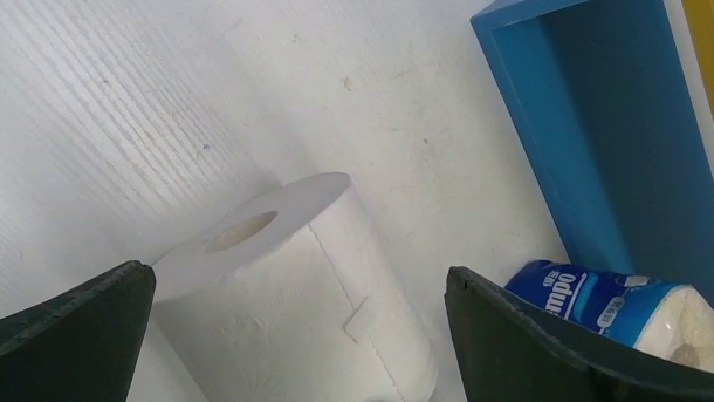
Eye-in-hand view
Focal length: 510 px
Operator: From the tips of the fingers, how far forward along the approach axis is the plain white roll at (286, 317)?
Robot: 0.4in forward.
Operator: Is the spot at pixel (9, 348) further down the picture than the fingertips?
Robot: Yes.
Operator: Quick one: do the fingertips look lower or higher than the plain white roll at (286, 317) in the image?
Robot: Higher.
